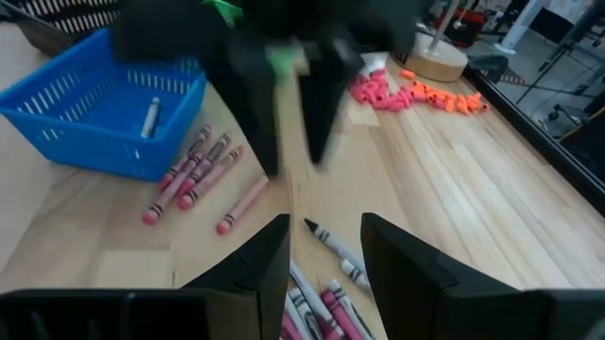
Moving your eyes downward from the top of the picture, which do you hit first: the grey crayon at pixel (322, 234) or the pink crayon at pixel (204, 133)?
the pink crayon
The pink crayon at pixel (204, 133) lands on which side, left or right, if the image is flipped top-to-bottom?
left
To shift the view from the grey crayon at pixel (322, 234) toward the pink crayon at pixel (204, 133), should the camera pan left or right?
left
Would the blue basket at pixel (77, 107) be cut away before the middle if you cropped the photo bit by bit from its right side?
no
